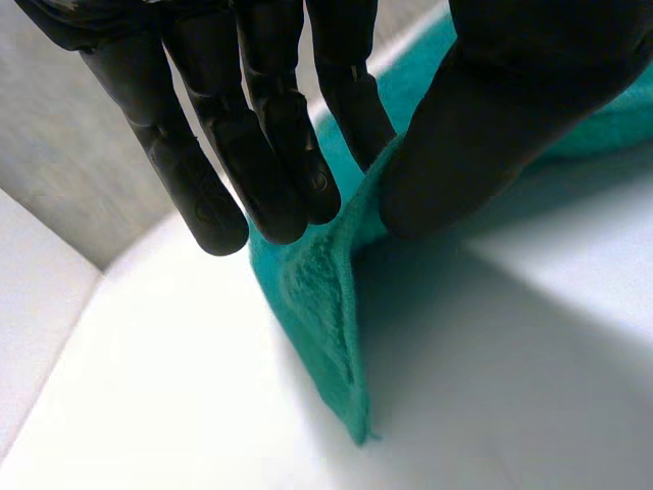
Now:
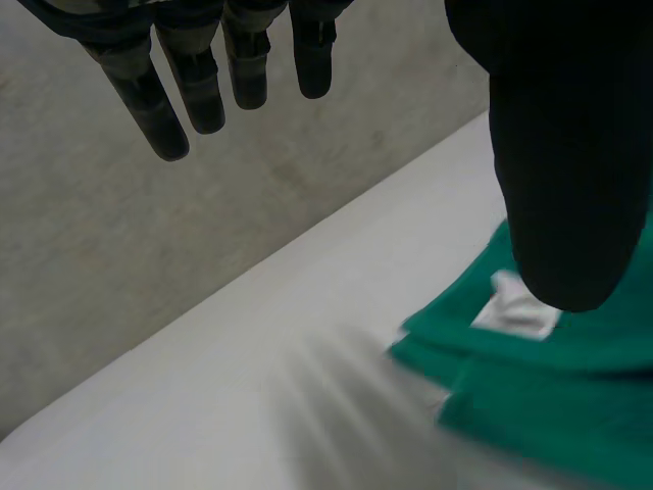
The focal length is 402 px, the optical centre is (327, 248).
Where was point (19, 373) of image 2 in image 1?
[114, 203]
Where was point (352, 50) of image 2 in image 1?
out of view
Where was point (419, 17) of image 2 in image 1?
out of view
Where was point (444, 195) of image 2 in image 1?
out of view
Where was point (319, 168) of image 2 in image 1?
out of view
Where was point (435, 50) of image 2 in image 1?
out of view
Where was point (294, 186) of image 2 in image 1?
out of view
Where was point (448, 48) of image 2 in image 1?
out of view
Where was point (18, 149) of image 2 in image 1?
out of view
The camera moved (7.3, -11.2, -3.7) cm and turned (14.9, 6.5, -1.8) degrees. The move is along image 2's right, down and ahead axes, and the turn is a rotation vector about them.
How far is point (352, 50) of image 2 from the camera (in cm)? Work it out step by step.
In image 1: out of view, so can't triangulate
Depth ≈ 68.8 cm
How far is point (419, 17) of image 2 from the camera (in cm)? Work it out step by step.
In image 1: out of view, so can't triangulate
Depth ≈ 72.2 cm
